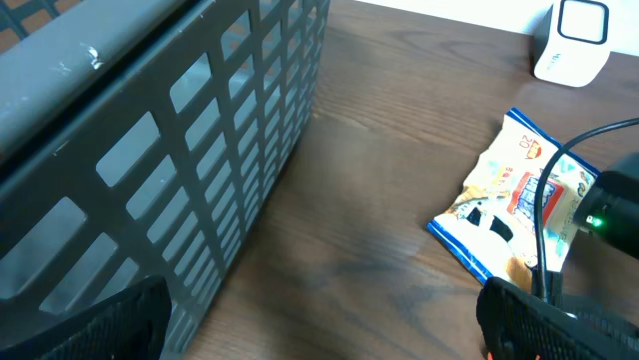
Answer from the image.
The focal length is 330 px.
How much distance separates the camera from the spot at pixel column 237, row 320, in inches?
about 11.5 inches
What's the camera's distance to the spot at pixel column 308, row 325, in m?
about 0.293 meters
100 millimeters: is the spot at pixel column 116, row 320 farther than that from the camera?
no
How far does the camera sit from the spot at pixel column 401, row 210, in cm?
about 36.6 centimeters
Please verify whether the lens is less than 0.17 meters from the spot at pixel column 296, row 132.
no
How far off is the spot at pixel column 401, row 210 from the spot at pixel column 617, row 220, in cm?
about 18.2 centimeters
